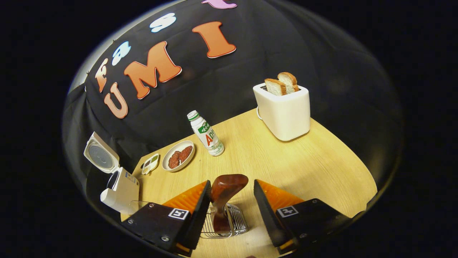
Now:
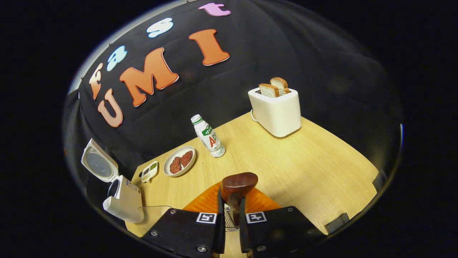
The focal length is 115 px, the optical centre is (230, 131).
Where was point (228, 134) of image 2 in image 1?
[230, 131]
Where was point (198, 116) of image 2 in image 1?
[195, 112]
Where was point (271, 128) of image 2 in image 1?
[275, 129]
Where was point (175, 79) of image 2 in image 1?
[178, 72]
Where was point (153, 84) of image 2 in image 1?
[157, 77]
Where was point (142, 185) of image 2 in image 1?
[142, 177]
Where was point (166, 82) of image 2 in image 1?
[169, 75]
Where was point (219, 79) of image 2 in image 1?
[224, 72]
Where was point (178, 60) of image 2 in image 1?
[181, 53]
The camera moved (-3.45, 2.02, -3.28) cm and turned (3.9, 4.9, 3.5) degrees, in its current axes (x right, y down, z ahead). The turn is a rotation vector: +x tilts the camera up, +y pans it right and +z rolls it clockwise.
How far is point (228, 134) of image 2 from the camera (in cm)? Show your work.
In image 1: (230, 131)
Lens distortion: small
Corrected for the turn = (230, 131) rotated by (-3.9, -4.9, -3.5) degrees = (220, 139)
Disparity in x = 220 - 228 = -8 px, too small to triangulate
Estimated depth: about 55.1 cm
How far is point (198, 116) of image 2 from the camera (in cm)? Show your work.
In image 1: (195, 112)
Lens distortion: small
Corrected for the turn = (195, 112) rotated by (-3.9, -4.9, -3.5) degrees = (183, 122)
Disparity in x = 183 - 198 = -15 px
Pixels from centre = 183 - 230 = -47 px
Depth = (focal length * move right - pixels from centre * move ahead) / disparity = (115 * (-3.45) - (-47) * (-3.28)) / (-15) = (-396.75 - 154.16) / (-15) = -550.91 / (-15) = 36.7 cm
